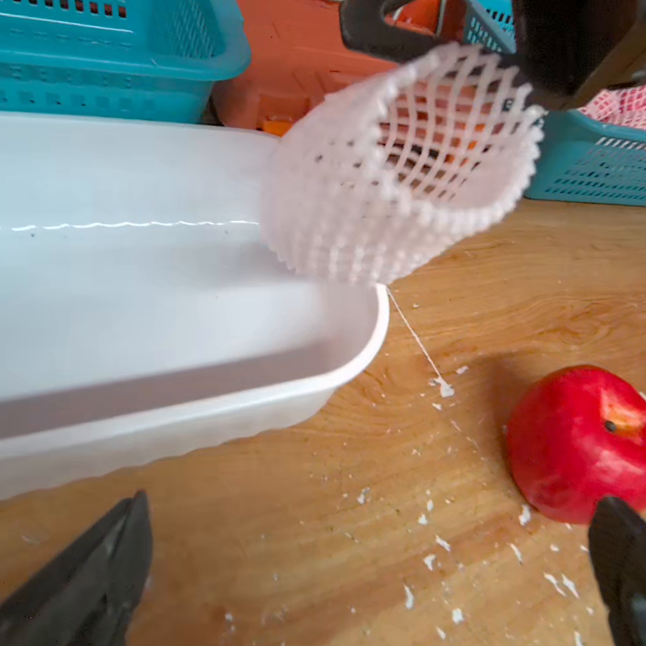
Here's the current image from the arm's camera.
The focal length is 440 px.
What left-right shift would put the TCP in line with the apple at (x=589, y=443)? The left/right displacement of the apple at (x=589, y=443) relative to the tool tip is 10.2 centimeters right.
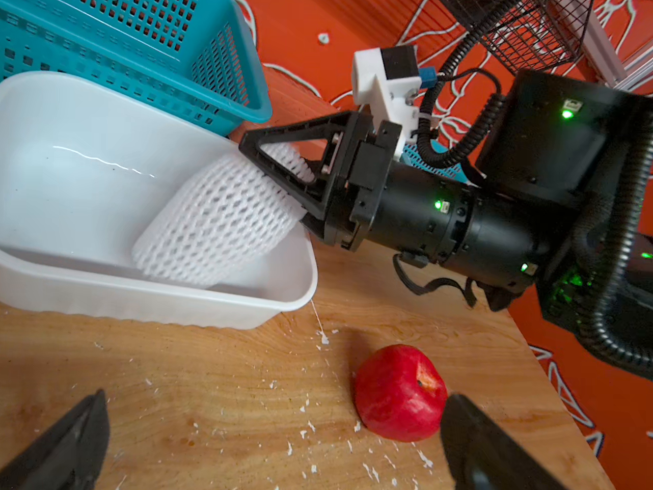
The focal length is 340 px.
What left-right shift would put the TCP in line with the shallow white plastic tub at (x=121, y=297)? The left/right displacement of the shallow white plastic tub at (x=121, y=297) relative to the tool tip is 9.0 centimeters left.
